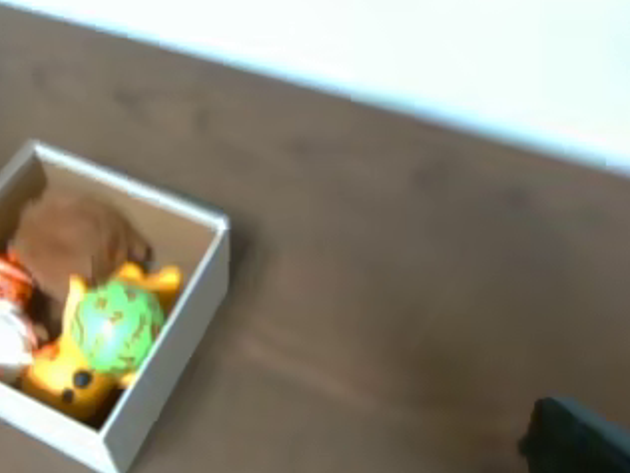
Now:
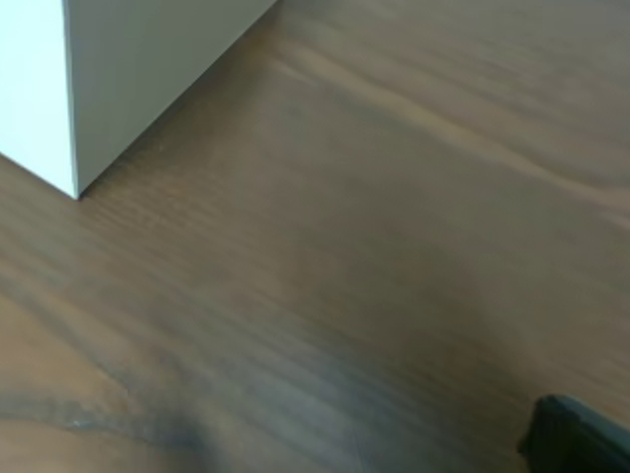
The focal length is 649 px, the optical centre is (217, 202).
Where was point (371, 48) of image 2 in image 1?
[285, 324]
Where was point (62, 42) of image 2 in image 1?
[105, 452]
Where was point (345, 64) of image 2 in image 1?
[269, 342]
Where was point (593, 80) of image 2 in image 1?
[432, 316]
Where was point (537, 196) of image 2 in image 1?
[387, 424]
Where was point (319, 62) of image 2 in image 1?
[253, 345]
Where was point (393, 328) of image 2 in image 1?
out of view
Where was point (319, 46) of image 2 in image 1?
[253, 330]
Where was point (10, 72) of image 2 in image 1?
[80, 448]
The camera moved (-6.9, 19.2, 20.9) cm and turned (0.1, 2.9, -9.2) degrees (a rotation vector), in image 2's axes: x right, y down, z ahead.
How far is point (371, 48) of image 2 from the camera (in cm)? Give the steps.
In image 1: (285, 324)
Lens distortion: small
Without the rotation = (285, 324) rotated by (-0.1, -2.9, 9.2) degrees = (232, 331)
Parallax in y = 331 - 48 = 283 px
Pixels from centre = 331 - 202 = 129 px
Depth = (focal length * move down - pixels from centre * move ahead) / parallax = (649 * 19.2 - 129 * 20.9) / 283 = (12460.8 - 2696.1) / 283 = 9764.7 / 283 = 34.5 cm
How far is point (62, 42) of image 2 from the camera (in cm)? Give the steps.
In image 1: (105, 452)
Lens distortion: small
Without the rotation = (105, 452) rotated by (-0.1, -2.9, 9.2) degrees = (32, 432)
Parallax in y = 432 - 42 = 390 px
Pixels from centre = 432 - 202 = 230 px
Depth = (focal length * move down - pixels from centre * move ahead) / parallax = (649 * 19.2 - 230 * 20.9) / 390 = (12460.8 - 4807) / 390 = 7653.8 / 390 = 19.6 cm
